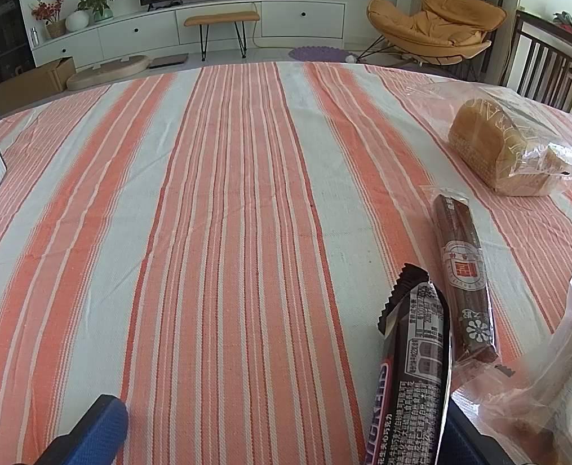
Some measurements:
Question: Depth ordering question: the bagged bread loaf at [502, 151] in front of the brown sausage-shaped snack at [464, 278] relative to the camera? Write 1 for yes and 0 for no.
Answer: 0

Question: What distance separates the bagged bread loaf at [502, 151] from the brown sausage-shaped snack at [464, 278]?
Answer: Around 10.5 cm, point to point.

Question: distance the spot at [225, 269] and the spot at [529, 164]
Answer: About 18.5 cm.

